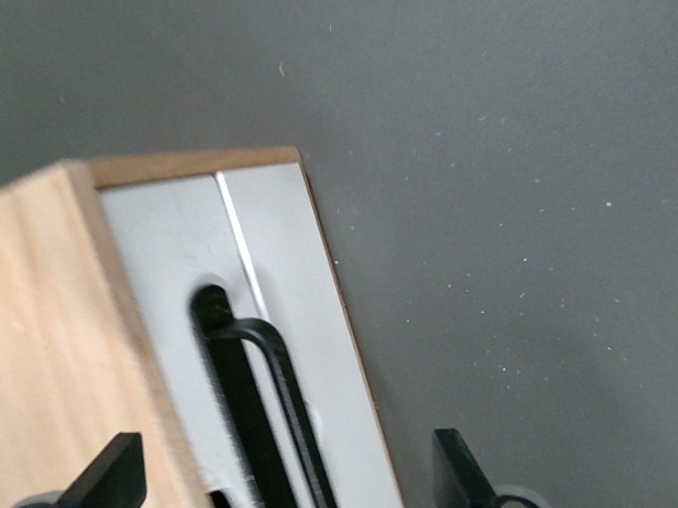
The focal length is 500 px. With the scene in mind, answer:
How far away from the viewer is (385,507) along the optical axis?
0.378 metres

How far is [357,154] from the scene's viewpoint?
36.5 centimetres

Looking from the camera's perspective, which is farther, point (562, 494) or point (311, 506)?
point (562, 494)

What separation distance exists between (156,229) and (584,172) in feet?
0.855

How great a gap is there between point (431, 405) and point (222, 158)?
25.0 centimetres

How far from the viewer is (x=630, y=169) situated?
310 mm

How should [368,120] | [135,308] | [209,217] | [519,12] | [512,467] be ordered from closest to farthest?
[135,308]
[209,217]
[519,12]
[368,120]
[512,467]

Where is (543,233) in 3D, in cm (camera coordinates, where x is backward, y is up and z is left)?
(-33.5, 1.3, -13.7)

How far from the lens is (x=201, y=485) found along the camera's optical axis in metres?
0.206

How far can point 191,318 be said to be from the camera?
0.227 m

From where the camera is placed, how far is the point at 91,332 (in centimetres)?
19.7

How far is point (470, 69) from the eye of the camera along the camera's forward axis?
0.327 meters

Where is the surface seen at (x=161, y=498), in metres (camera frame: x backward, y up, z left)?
(-0.205, -0.106, 0.077)

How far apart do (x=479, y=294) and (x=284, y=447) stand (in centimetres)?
18.0

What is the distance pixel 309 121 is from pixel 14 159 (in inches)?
12.69

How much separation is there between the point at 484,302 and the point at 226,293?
0.195m

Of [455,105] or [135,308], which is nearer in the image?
[135,308]

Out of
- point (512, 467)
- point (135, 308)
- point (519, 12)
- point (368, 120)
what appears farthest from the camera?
point (512, 467)

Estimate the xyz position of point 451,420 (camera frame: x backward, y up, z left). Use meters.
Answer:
(-0.389, -0.133, -0.089)

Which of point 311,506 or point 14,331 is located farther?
point 311,506

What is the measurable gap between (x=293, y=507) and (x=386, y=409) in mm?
160

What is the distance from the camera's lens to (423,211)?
359mm

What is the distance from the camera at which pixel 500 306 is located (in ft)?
1.169
